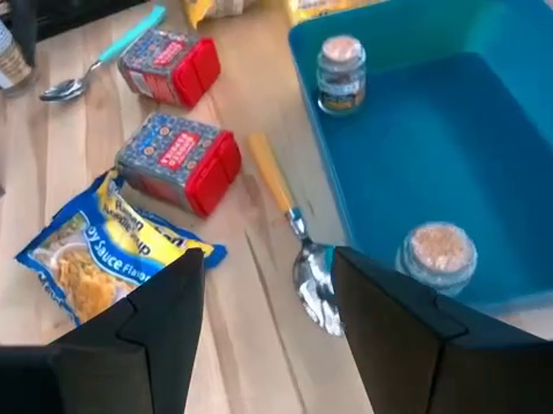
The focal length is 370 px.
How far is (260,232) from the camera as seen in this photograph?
298mm

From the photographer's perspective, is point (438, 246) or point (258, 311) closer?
point (438, 246)

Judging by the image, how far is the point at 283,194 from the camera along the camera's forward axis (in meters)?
0.305

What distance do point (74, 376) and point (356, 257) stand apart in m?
0.076

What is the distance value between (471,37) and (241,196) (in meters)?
0.258

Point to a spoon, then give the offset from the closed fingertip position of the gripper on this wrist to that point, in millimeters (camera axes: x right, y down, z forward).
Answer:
(312,274), offset (25, 29, 159)

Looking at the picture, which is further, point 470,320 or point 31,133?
point 31,133

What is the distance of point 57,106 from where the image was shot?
0.415 m

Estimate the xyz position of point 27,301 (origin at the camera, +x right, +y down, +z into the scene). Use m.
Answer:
(-0.205, 0.078, 0.290)

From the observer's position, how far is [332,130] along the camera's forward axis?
34.1cm

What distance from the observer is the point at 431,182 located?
0.990ft

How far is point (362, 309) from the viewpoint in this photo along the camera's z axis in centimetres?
8.9

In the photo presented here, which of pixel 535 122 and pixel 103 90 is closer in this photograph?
pixel 535 122

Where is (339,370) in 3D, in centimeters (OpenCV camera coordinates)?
(3.9, 10.3, 24.1)

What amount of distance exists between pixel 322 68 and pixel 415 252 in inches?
6.99

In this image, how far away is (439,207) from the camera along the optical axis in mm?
290

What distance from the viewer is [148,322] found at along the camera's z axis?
63 mm

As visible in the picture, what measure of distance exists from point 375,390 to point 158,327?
5.1 centimetres
